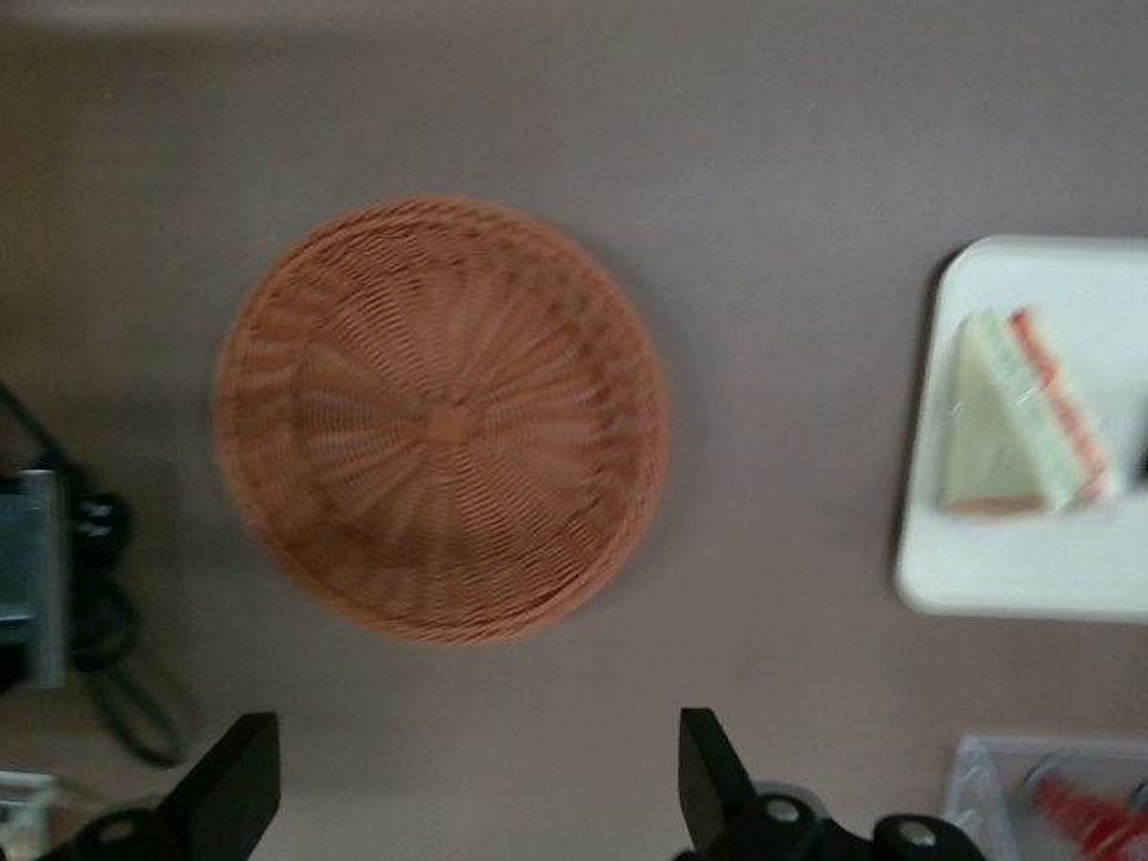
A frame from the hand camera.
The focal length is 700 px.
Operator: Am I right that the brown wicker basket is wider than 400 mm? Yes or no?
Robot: No.
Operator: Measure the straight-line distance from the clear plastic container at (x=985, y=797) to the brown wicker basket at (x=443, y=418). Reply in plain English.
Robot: From the clear plastic container at (x=985, y=797) to the brown wicker basket at (x=443, y=418) it is 528 mm.
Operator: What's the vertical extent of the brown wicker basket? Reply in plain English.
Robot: In this pose, the height of the brown wicker basket is 58 mm.
